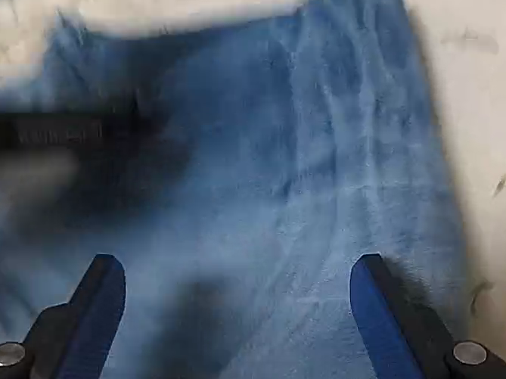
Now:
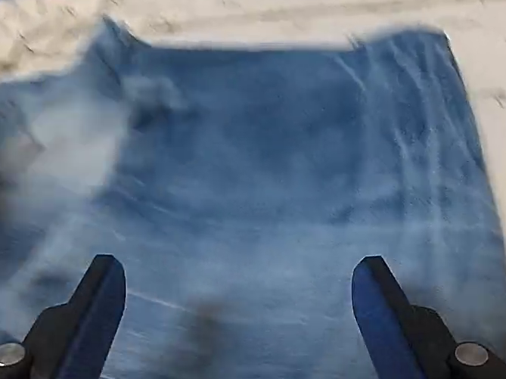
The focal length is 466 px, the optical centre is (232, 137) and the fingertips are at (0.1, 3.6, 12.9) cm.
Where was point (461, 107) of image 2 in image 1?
[403, 54]
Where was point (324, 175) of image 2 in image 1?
[267, 147]
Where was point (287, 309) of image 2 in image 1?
[237, 296]
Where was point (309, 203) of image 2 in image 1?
[256, 180]
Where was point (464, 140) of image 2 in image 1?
[404, 89]
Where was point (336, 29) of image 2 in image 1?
out of view
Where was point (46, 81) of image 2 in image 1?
[21, 86]
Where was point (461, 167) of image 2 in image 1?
[400, 119]
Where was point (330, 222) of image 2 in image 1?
[274, 197]
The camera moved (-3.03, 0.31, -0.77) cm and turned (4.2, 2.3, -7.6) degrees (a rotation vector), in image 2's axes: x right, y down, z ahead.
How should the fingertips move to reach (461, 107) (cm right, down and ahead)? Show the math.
Same point in image 1: (403, 54)
Lens distortion: too large to triangulate
Estimated depth ~ 18.2 cm
Right of the camera ~ 9.8 cm
Down from the camera ~ -1.3 cm
Offset = (right, down, depth) - fingertips = (9.8, -1.3, 18.2) - (0.1, 3.6, 12.9) = (9.7, -4.9, 5.3) cm
Between the fingers? no
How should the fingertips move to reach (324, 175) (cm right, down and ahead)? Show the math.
Same point in image 1: (267, 147)
Lens distortion: small
With the camera's turn undone = (267, 147) rotated by (-4.2, -2.3, 7.6) degrees = (244, 184)
Shift in x = 244 - 324 = -80 px
Pixels from centre = 244 - 232 = 12 px
Depth = (focal length * move right - pixels from centre * move ahead) / shift = (466 * (-3.03) - 12 * (-0.77)) / (-80) = (-1411.98 - (-9.24)) / (-80) = -1402.74 / (-80) = 17.5 cm
Right of the camera = (x - centre x) * depth / focal length = (324 - 232) * 17.5 / 466 = 3.5 cm
Down from the camera = (y - centre y) * depth / focal length = (175 - 137) * 17.5 / 466 = 1.4 cm
Offset = (right, down, depth) - fingertips = (3.5, 1.4, 17.5) - (0.1, 3.6, 12.9) = (3.4, -2.2, 4.6) cm
Between the fingers? no
